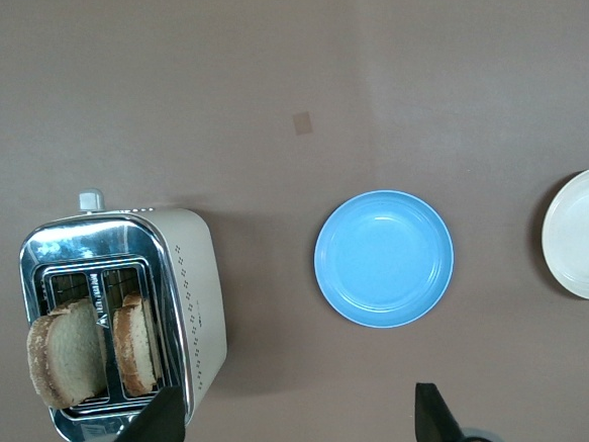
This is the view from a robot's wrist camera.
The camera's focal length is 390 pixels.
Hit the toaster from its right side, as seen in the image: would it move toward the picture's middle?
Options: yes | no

no

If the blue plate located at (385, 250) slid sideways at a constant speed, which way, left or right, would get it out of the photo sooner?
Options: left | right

right

